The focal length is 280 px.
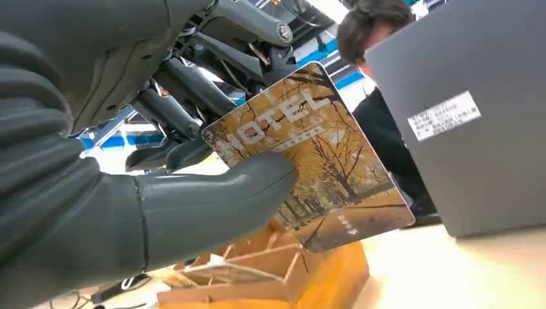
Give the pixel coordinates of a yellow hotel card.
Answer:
(322, 161)

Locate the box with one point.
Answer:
(271, 269)

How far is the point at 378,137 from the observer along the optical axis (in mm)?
718
